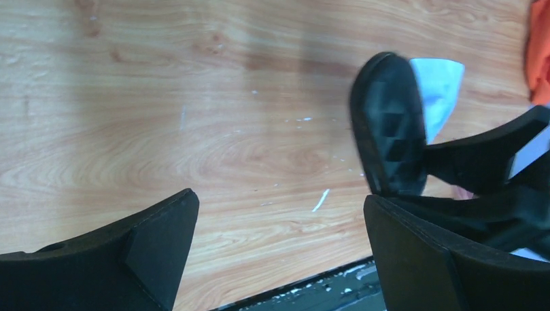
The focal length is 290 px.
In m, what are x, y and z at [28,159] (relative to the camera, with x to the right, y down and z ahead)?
(-0.172, 0.003, 0.205)

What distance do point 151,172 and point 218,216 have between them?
8.1 cm

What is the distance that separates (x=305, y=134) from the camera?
1.059ft

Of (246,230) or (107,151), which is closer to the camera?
(107,151)

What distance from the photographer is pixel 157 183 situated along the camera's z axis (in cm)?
25.5

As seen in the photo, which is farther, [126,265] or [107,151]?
[107,151]

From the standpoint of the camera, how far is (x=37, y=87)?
0.647ft

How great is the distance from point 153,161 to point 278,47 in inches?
6.08

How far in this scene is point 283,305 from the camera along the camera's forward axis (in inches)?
14.92

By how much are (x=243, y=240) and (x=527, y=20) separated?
60.8cm

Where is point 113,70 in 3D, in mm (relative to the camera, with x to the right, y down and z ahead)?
(-119, -63, 217)

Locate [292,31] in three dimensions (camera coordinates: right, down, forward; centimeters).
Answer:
(1.7, -11.9, 28.2)

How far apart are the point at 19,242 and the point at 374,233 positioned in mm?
249

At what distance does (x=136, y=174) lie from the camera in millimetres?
244

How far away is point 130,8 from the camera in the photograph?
0.211m

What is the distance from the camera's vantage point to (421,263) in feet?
0.276

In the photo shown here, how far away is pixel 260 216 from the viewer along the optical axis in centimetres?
32.1

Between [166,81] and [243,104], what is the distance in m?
0.071

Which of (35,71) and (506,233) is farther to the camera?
(35,71)

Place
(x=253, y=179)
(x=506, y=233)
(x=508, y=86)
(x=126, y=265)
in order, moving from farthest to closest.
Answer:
(x=508, y=86) > (x=253, y=179) > (x=506, y=233) > (x=126, y=265)

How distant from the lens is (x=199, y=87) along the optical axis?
9.89 inches

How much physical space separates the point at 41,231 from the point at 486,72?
0.622 m

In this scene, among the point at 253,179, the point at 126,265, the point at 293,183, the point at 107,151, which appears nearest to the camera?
the point at 126,265
